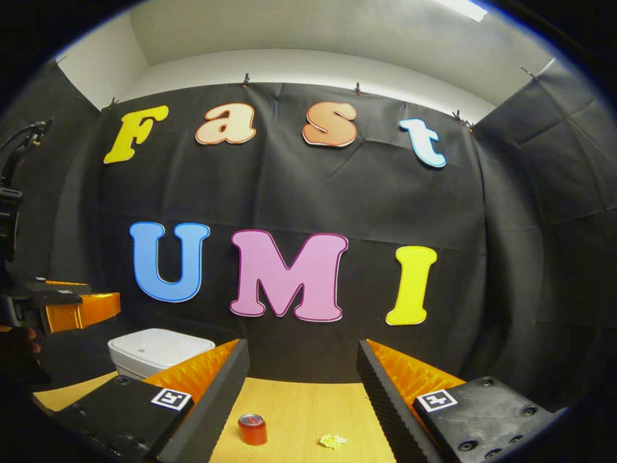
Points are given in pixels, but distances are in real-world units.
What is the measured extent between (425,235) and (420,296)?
24.3 centimetres

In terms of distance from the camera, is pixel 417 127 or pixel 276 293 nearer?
pixel 276 293

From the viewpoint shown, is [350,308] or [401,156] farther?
[401,156]

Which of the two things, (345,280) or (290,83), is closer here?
(345,280)

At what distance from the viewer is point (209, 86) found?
79.3cm

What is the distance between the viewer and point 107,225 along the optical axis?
0.65 metres

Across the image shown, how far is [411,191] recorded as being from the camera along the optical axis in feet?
2.52

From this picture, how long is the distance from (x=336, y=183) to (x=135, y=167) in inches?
31.48

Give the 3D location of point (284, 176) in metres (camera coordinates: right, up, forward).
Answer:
(-0.079, 0.212, 0.757)

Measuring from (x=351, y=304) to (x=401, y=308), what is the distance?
7.23 inches

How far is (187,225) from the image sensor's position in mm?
708

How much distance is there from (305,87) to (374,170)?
571mm

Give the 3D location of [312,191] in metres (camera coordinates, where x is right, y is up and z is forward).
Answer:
(0.015, 0.150, 0.753)

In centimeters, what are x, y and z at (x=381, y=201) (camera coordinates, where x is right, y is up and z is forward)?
(25.1, 11.8, 75.6)

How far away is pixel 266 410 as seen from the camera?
47.5cm

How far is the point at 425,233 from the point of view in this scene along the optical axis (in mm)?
745

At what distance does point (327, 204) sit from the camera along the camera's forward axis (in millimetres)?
747

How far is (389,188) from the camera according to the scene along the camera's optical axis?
2.521 feet

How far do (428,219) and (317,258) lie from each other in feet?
1.45

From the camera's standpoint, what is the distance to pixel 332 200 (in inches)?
29.53

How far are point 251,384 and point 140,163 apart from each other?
1.06m
